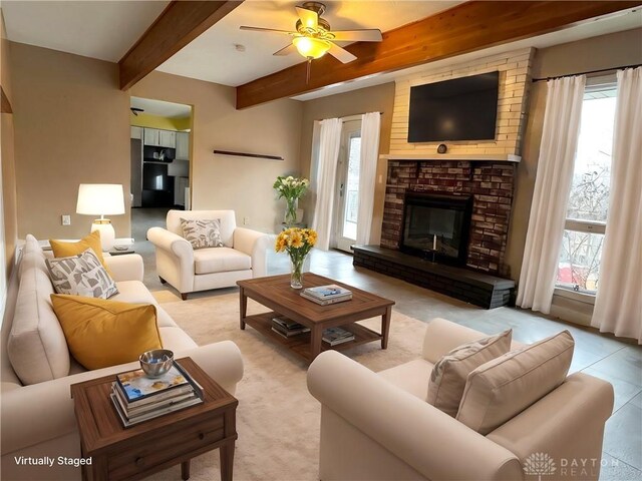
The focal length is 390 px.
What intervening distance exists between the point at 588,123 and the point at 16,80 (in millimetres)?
6403

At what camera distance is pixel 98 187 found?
3.82m

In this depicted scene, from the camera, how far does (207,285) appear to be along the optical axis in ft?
13.2

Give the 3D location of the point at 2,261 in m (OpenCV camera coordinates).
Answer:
(-2.05, 0.13, 2.54)

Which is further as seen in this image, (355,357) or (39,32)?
(39,32)

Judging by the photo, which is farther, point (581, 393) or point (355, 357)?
point (355, 357)

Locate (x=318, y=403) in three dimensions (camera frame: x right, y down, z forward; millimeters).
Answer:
(-15, 948, 2293)

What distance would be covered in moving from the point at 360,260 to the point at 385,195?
3.40 ft

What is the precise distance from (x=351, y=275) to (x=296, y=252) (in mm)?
2328

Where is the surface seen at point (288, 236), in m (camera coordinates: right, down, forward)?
(-0.25, -0.03, 3.03)

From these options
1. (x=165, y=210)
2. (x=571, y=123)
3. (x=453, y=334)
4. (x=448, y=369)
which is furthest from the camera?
(x=165, y=210)

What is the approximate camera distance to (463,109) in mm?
4684

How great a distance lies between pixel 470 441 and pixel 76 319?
150 centimetres

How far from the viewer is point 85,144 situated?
5.31 meters

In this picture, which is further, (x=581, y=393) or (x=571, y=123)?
(x=571, y=123)

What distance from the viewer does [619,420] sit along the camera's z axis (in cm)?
228

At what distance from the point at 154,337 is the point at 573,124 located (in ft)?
13.6

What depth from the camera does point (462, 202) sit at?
4.77 meters

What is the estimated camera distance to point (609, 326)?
363 cm

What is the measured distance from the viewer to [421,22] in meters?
3.42

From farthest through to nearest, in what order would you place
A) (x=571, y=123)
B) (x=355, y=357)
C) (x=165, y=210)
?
1. (x=165, y=210)
2. (x=571, y=123)
3. (x=355, y=357)

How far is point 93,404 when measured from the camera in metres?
1.25

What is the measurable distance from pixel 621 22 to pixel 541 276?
237 centimetres
